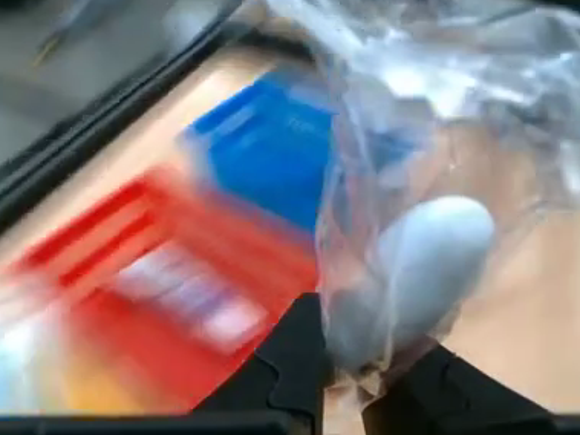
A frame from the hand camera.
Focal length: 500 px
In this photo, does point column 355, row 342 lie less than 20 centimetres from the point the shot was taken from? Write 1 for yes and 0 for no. 1
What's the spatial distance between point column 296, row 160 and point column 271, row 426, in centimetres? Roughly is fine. Somewhere around 42 centimetres.
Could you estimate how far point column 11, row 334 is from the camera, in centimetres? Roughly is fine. Approximately 31 centimetres.
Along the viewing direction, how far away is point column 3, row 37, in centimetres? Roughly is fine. Approximately 256 centimetres.
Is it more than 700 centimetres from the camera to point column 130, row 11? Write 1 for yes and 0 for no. 0
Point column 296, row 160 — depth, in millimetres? Close to 454 millimetres.
